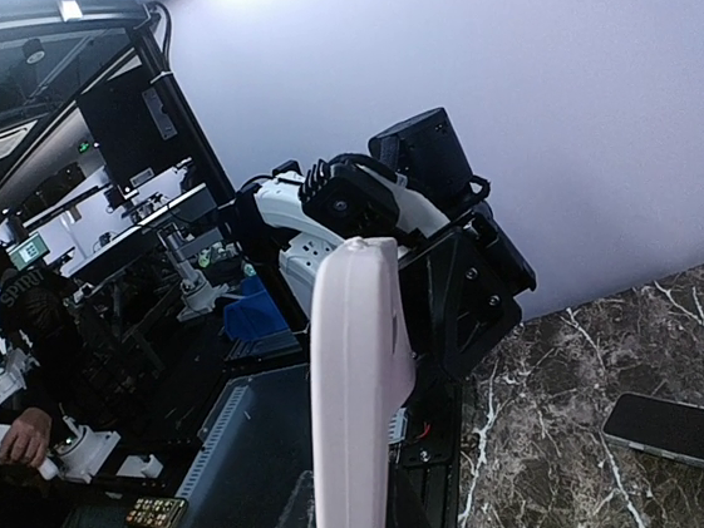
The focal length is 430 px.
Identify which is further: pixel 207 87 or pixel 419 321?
pixel 207 87

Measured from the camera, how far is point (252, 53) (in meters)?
0.604

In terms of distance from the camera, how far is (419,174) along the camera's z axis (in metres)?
0.301

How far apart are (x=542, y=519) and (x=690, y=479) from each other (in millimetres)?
421

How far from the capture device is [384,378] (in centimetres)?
7.0

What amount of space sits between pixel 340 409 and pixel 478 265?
180 mm

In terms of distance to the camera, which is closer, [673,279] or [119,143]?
[673,279]

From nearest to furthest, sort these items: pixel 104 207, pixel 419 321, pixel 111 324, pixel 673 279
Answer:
pixel 419 321
pixel 673 279
pixel 111 324
pixel 104 207

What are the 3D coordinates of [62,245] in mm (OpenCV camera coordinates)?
(-2484, -170, 3114)

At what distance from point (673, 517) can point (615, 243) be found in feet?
1.515

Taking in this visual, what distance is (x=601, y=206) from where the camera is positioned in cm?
61.1

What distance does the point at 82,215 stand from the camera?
3464 millimetres

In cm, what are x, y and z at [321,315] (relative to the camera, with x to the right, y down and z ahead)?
(-0.5, 0.9, 7.1)

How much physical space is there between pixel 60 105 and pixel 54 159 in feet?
2.473

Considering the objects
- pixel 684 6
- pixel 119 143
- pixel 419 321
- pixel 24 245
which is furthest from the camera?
pixel 24 245

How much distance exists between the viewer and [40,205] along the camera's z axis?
410.0cm

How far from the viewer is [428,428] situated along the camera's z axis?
561 mm

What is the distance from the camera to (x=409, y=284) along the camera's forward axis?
26.0cm

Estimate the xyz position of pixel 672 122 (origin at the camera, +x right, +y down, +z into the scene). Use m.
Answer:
(0.505, -0.226, 0.524)

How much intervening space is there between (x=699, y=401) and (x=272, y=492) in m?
0.598

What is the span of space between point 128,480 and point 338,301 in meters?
0.871

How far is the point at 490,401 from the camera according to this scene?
1.851ft

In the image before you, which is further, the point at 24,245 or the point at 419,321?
the point at 24,245
